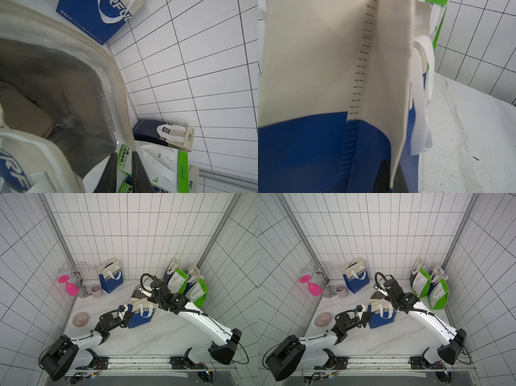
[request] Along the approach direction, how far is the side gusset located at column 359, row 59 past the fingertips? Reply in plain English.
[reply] 25 mm from the fingertips.
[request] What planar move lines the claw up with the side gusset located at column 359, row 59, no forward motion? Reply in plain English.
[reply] Move 15 mm to the left and 56 mm up.
